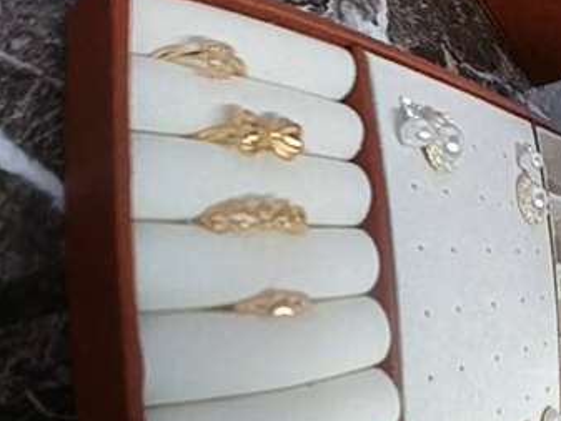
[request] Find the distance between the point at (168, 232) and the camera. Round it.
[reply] Somewhere near 9 cm.
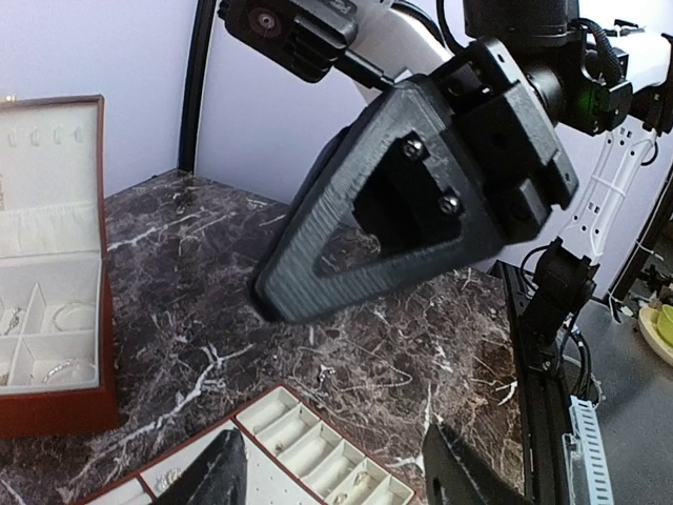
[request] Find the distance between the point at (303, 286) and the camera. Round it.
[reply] Somewhere near 10 cm.
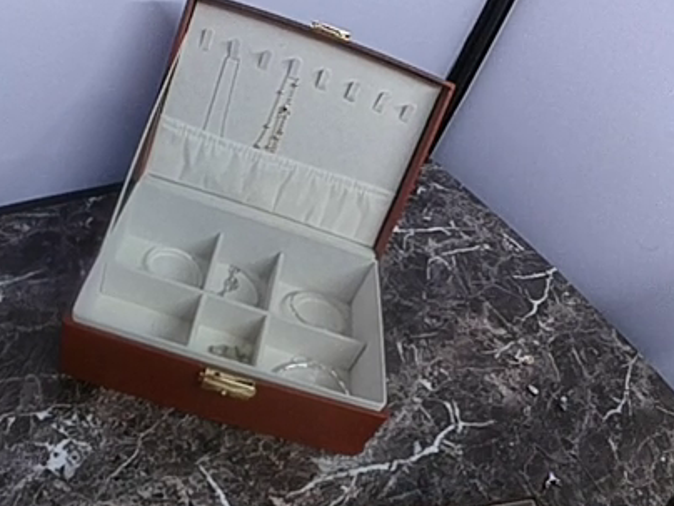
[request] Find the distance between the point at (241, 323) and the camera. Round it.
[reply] Somewhere near 44 cm.
